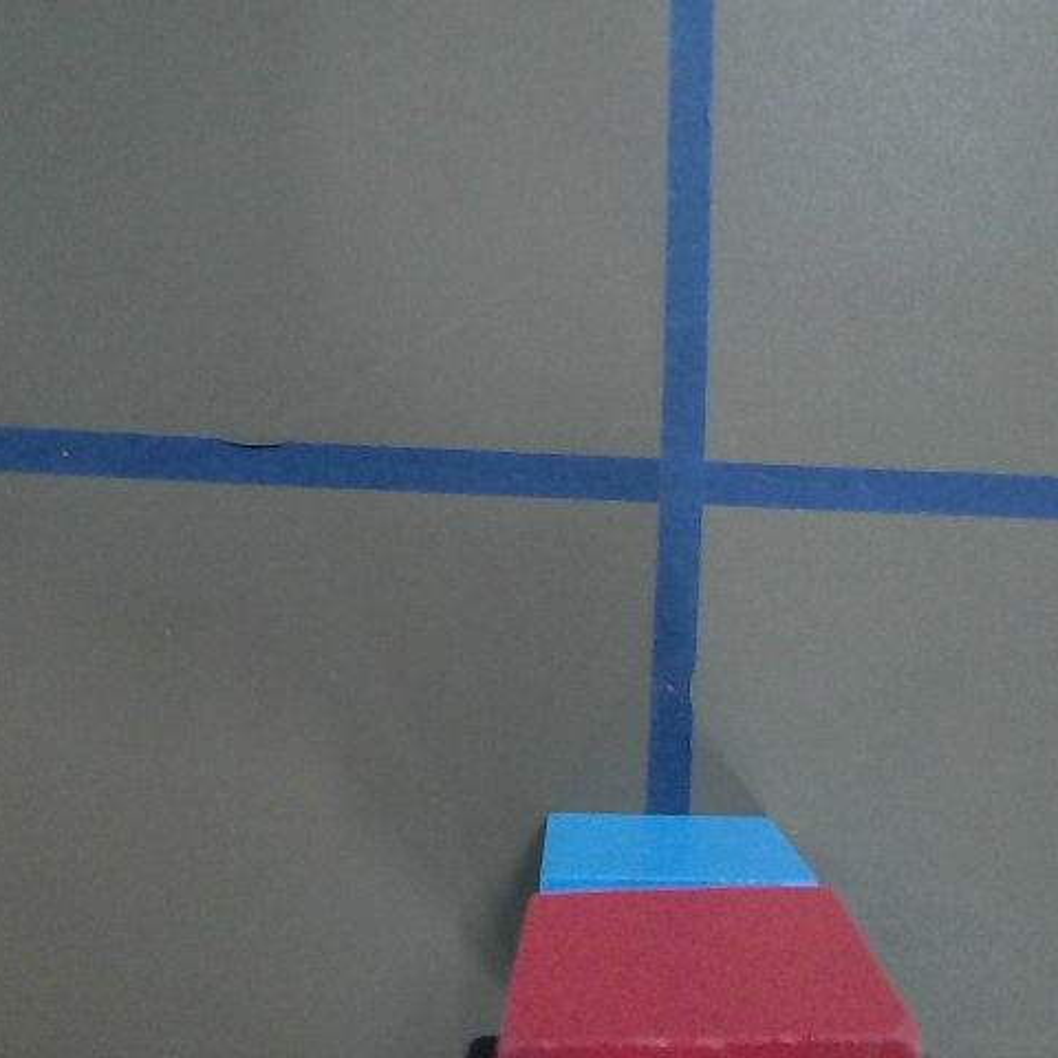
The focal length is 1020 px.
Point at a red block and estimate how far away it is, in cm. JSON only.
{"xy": [704, 975], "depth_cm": 14.2}
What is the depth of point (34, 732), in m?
0.23
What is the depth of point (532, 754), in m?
0.23
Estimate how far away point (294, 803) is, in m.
0.23
